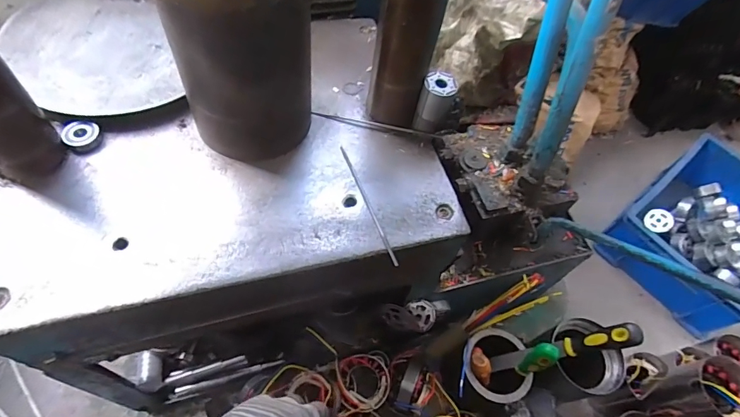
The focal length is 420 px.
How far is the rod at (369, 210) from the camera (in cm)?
45.2
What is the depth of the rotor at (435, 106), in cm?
48.7
